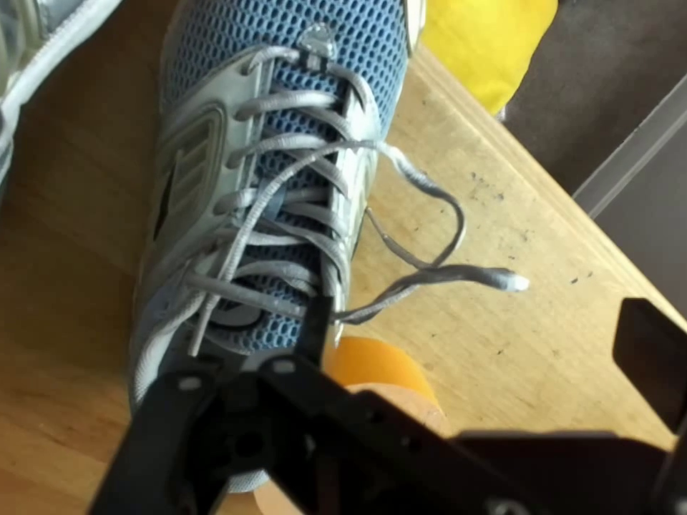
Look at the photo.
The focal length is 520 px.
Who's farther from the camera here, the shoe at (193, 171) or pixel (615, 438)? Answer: I'd go with the shoe at (193, 171).
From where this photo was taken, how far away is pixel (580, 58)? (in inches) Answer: It's 41.0in away.
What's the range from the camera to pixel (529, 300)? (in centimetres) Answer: It's roughly 34.0cm from the lens.
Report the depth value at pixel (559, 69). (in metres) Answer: I'd say 1.042m.
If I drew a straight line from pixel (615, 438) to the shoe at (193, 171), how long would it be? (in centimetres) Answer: I get 16.5cm.
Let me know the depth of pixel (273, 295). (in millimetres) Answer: Pixel (273, 295) sits about 191mm away.
